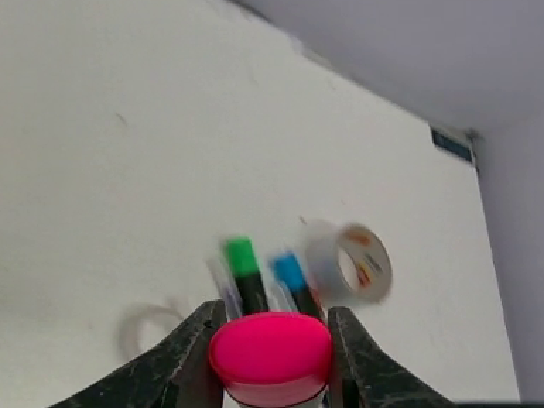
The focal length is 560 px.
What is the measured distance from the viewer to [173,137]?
51.0 centimetres

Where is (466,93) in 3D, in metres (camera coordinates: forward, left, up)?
(0.830, -0.291, 0.163)

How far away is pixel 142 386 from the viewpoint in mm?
88

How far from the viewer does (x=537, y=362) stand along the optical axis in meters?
0.782

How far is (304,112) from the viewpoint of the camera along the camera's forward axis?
2.115 ft

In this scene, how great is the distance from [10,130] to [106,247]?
0.108 metres

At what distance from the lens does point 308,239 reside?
574mm

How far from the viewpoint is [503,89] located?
821 millimetres

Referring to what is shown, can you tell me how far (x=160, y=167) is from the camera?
489mm

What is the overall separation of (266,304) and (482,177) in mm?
577

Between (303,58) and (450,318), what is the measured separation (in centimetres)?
37.1

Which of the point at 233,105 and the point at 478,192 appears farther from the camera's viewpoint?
the point at 478,192

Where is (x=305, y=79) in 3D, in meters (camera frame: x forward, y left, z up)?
(0.669, -0.041, 0.145)

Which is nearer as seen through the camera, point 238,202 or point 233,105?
point 238,202

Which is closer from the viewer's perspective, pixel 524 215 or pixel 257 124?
pixel 257 124

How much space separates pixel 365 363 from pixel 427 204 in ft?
2.214

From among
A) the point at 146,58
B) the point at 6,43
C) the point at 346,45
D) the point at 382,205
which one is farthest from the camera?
the point at 346,45

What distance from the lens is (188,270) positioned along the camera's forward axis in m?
0.468

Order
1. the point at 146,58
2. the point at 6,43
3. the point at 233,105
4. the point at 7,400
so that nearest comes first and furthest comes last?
the point at 7,400
the point at 6,43
the point at 146,58
the point at 233,105

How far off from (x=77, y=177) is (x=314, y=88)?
332 millimetres

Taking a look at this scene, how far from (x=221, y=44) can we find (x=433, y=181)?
1.176 ft

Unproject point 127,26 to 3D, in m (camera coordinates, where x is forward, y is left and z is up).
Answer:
(0.523, 0.130, 0.160)

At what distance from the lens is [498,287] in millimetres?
796
